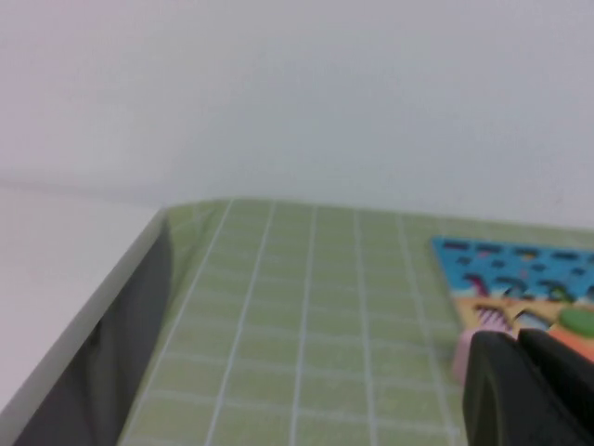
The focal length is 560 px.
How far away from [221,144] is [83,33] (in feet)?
0.627

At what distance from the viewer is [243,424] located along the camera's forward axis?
13.77 inches

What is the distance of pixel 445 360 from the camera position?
17.01 inches

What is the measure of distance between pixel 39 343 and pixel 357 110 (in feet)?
1.321

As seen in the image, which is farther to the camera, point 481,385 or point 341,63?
point 341,63

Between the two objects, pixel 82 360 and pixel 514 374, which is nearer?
pixel 514 374

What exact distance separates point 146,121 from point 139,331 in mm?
263

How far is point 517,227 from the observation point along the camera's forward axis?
69.6cm

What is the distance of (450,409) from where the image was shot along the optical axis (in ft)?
1.252

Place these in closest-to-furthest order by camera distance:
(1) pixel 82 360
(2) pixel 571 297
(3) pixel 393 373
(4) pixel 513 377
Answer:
(4) pixel 513 377 < (3) pixel 393 373 < (2) pixel 571 297 < (1) pixel 82 360

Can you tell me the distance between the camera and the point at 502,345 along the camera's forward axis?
0.339 feet

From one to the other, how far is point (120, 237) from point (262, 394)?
32.5cm

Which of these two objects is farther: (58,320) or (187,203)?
(187,203)

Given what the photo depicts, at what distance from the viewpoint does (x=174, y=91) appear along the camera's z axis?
2.136ft

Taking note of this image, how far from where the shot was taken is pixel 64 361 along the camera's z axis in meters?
0.467

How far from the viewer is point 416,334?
1.514 ft

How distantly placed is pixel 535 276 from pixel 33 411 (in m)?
0.471

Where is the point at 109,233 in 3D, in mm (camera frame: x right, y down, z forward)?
(-213, 6, 638)

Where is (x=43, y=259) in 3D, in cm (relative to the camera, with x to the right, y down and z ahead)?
(-25.4, 3.1, 56.8)

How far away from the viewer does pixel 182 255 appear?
2.177 feet

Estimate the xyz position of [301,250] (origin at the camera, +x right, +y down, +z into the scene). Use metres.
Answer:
(0.003, 0.023, 0.588)

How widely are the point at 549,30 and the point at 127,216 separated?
0.514 m

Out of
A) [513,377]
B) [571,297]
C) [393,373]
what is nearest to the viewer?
[513,377]
